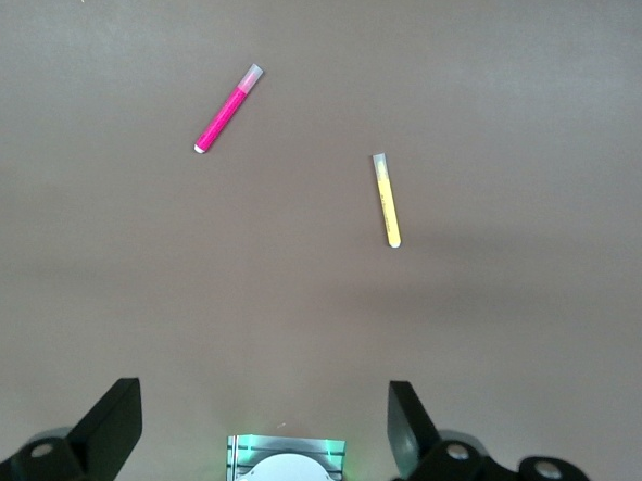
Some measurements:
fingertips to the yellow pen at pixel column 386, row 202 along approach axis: 16.6 inches
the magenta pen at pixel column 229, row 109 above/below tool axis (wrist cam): Up: 7.1 inches
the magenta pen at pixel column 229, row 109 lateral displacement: Left: 2.8 inches
